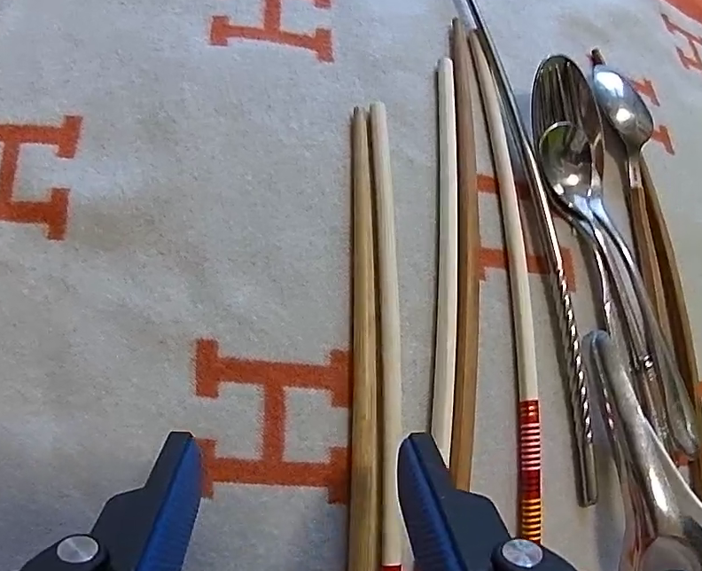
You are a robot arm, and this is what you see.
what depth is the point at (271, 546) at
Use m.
0.140

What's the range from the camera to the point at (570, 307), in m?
0.181

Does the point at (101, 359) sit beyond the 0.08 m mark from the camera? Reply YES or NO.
YES.

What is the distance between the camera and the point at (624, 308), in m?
0.188

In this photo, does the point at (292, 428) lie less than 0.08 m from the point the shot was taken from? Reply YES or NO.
NO.

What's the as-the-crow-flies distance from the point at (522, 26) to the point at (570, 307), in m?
0.134

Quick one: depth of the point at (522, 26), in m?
0.225

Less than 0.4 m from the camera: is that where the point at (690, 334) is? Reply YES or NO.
YES.

